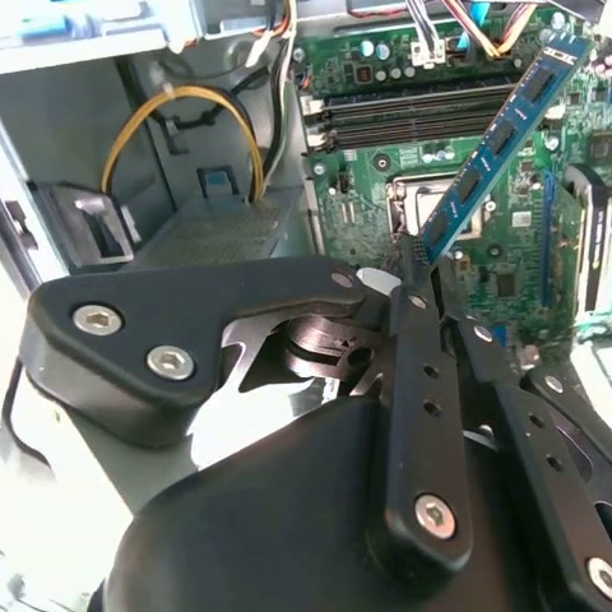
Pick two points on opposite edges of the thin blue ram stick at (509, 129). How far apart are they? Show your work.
Physical size ~ 7.5 cm
Endpoints: (426, 248), (575, 36)
Apparent size = sqrt((575 - 426)**2 + (248 - 36)**2) = 259 px
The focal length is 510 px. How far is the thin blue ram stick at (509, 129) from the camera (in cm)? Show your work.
Distance = focal length * physical size / apparent size = 510 * 7.5 / 259 = 14.8 cm
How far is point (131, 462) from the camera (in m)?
0.072
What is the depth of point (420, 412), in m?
0.084
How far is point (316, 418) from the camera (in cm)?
8.4
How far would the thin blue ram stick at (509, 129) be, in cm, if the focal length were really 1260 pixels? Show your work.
Distance = focal length * physical size / apparent size = 1260 * 7.5 / 259 = 36.5 cm
